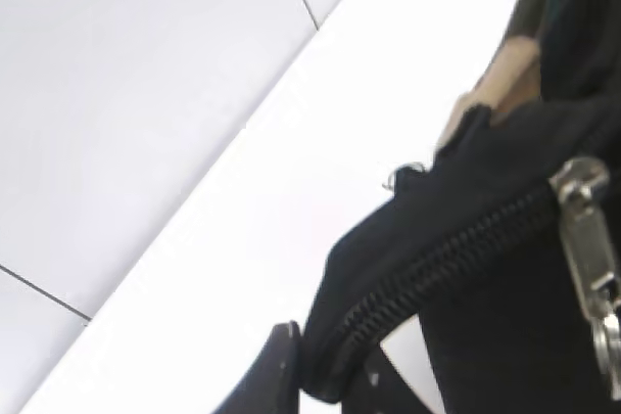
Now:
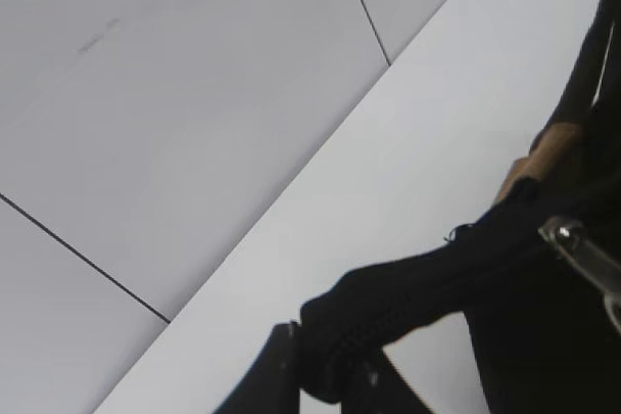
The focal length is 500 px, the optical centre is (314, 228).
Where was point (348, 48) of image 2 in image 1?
out of view
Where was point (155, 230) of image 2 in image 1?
out of view
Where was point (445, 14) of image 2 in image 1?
out of view
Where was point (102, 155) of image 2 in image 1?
out of view
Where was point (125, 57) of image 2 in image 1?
out of view
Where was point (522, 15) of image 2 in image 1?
out of view
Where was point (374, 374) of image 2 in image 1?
on the gripper
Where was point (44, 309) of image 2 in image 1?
out of view
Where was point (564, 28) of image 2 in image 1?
out of view
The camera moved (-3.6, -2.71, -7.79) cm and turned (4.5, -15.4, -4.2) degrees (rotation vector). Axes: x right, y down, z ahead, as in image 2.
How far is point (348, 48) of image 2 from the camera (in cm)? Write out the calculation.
Same point in image 1: out of view, so can't triangulate
Depth ≈ 54.1 cm
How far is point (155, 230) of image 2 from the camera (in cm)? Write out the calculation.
Same point in image 1: out of view, so can't triangulate
Depth ≈ 45.1 cm
